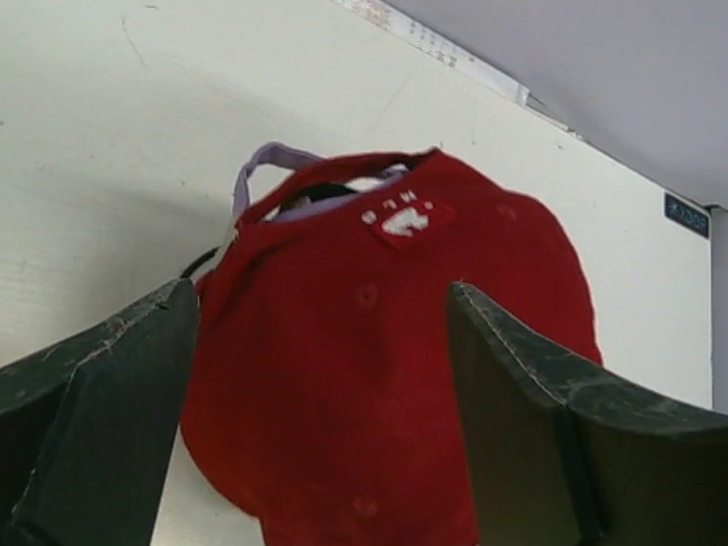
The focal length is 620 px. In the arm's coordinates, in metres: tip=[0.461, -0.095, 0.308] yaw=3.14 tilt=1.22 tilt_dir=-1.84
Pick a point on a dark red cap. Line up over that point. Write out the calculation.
Dark red cap: at (319, 418)
Going straight down, the gripper lands at: (68, 347)
Error right in the image ≈ 0.038 m
Error up in the image ≈ -0.032 m
Image right, in the arm's axes = (cos(yaw), sin(yaw)) = (cos(3.14), sin(3.14)) = (-1.000, 0.002)
Image up, in the arm's axes = (-sin(yaw), cos(yaw)) = (-0.002, -1.000)
Move = error right × image right + error up × image up = 0.038 × (-1.000, 0.002) + (-0.032) × (-0.002, -1.000) = (-0.038, 0.032) m
New position = tip + move = (0.461, -0.095) + (-0.038, 0.032) = (0.423, -0.063) m
Length of the move = √((-0.038)² + 0.032²) = 0.050 m
Lined up before the move (within 0.02 m)? 0.050 ≥ 0.02, so no
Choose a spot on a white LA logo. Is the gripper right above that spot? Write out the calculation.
White LA logo: at (407, 220)
Going straight down, the gripper lands at: (68, 347)
Error right in the image ≈ 0.067 m
Error up in the image ≈ 0.038 m
Image right, in the arm's axes = (cos(yaw), sin(yaw)) = (cos(3.14), sin(3.14)) = (-1.000, 0.002)
Image up, in the arm's axes = (-sin(yaw), cos(yaw)) = (-0.002, -1.000)
Move = error right × image right + error up × image up = 0.067 × (-1.000, 0.002) + 0.038 × (-0.002, -1.000) = (-0.067, -0.038) m
New position = tip + move = (0.461, -0.095) + (-0.067, -0.038) = (0.394, -0.133) m
Length of the move = √((-0.067)² + (-0.038)²) = 0.077 m
Lined up (within 0.02 m)? 0.077 ≥ 0.02, so no
